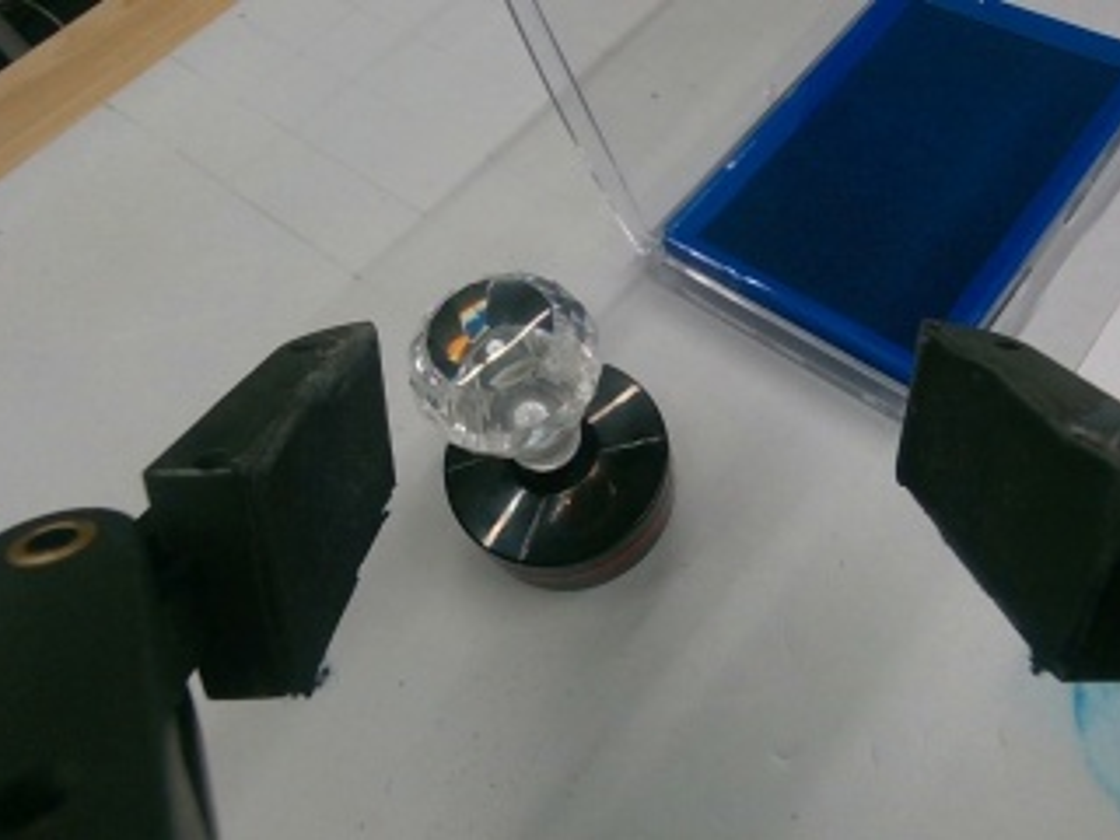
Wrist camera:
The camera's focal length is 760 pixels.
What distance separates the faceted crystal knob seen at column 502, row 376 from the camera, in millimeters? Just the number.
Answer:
129
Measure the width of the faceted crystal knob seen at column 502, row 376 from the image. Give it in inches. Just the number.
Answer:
1.3
